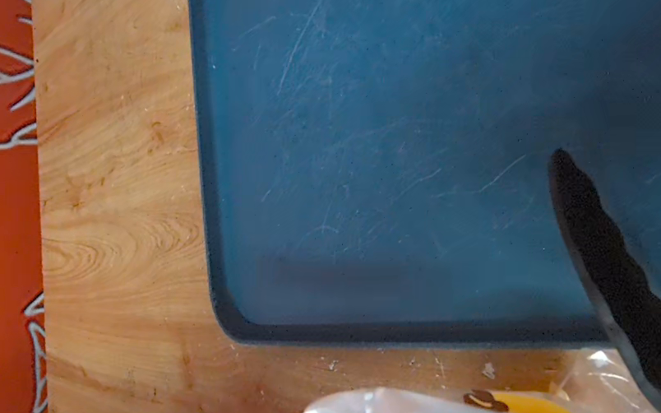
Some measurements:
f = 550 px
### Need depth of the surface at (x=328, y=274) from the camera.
The depth is 12.6 inches.

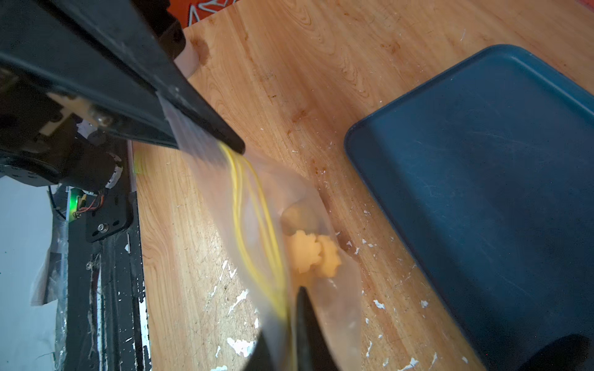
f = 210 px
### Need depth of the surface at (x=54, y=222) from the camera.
The depth is 13.3 inches.

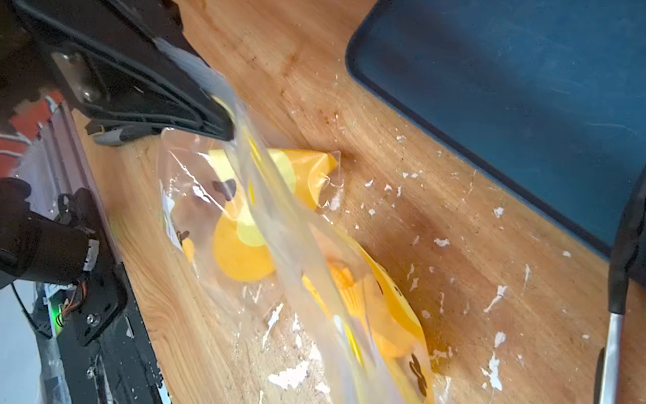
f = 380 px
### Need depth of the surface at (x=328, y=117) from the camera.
The depth is 14.5 inches.

